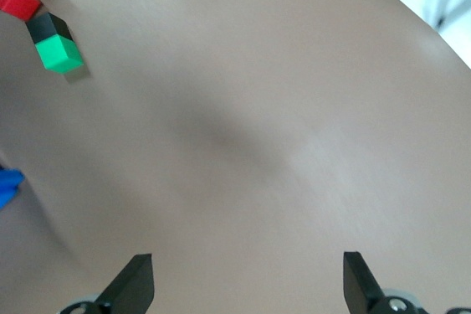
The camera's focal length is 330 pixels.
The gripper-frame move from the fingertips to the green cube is twenty-six centimetres to the left, fifteen centimetres up and twenty-eight centimetres forward.
